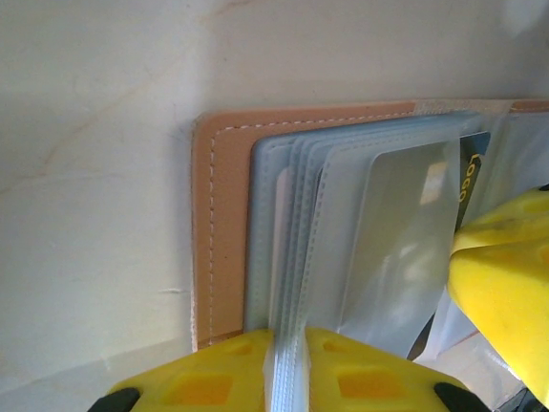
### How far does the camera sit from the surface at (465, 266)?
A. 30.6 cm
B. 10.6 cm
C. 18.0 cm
B

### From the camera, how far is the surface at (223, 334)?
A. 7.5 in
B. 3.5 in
B

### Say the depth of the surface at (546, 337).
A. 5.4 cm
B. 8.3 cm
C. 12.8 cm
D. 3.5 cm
B

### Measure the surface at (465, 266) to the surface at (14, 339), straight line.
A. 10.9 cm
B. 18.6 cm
A

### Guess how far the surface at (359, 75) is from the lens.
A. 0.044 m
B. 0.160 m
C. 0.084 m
C

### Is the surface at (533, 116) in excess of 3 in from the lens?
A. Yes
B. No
A

